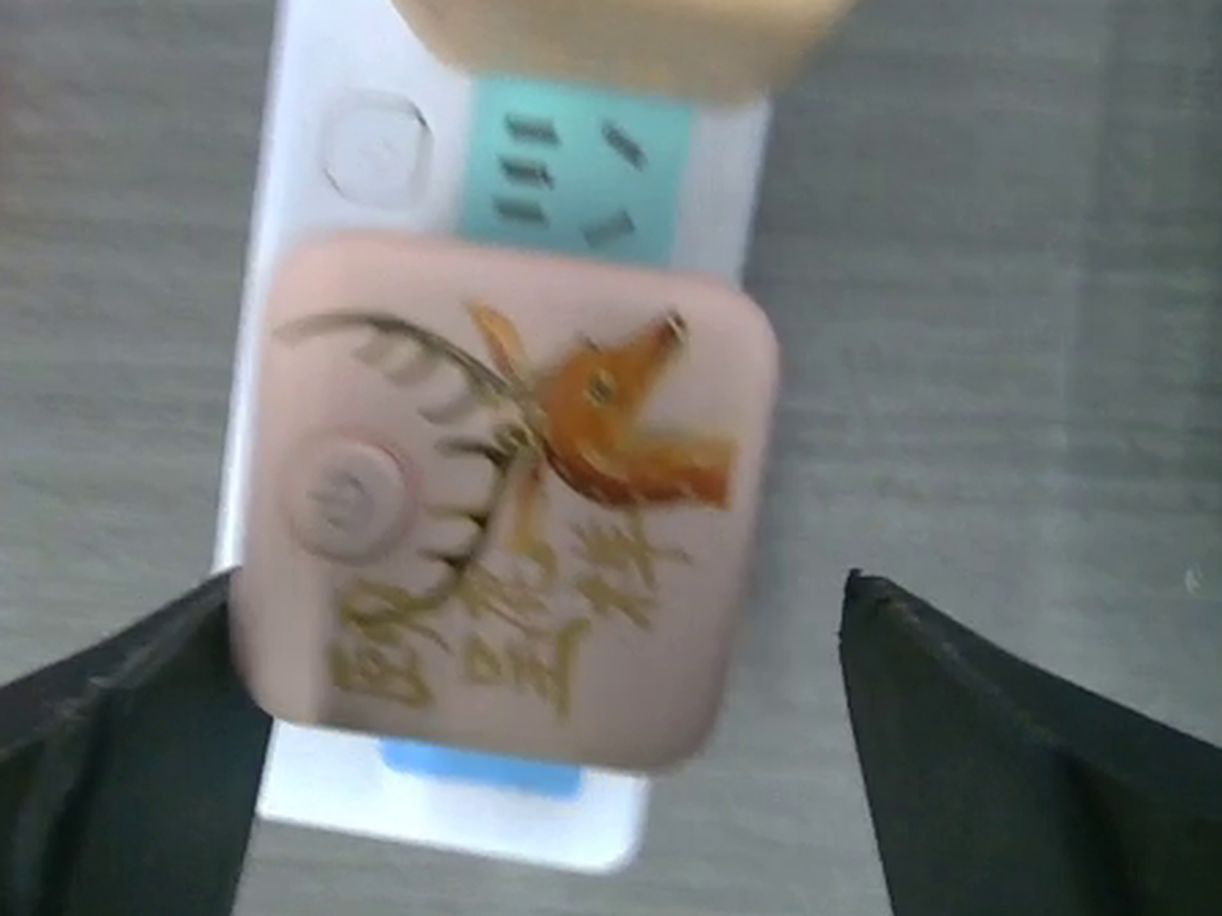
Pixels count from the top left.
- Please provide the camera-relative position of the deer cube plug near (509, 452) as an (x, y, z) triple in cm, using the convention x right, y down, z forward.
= [-0.8, -0.1, 11.3]
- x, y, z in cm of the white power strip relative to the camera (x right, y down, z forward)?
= [-3.3, -5.4, 16.5]
